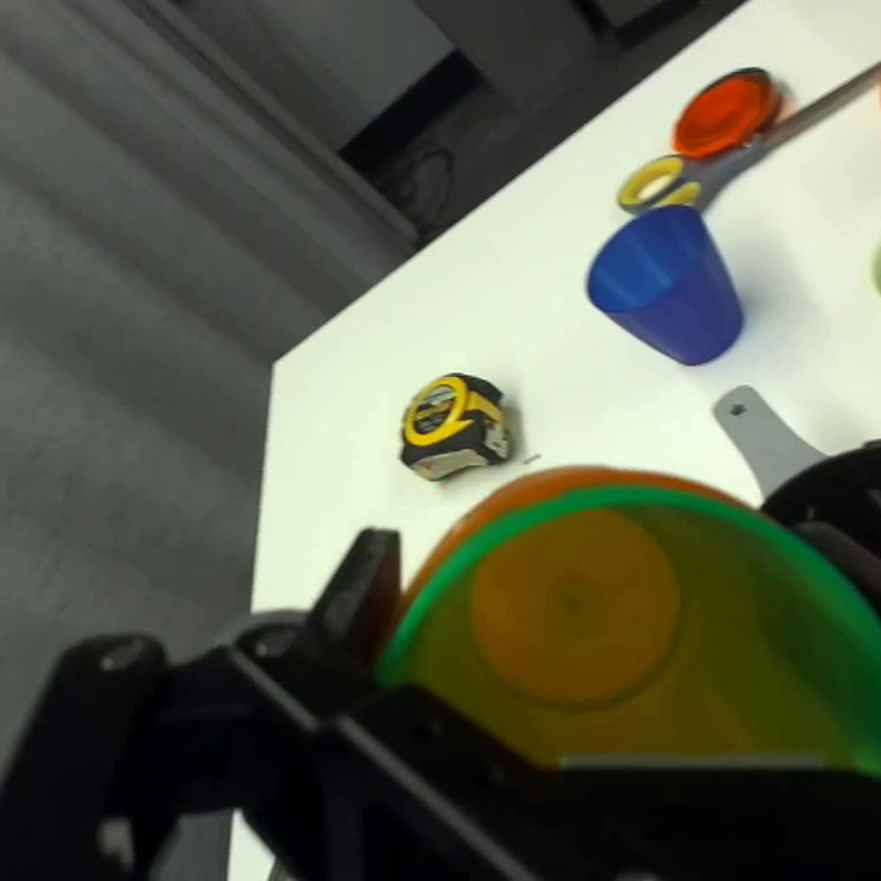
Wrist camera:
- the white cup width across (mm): no white cup in this image
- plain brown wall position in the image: plain brown wall not found
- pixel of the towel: no towel in this image
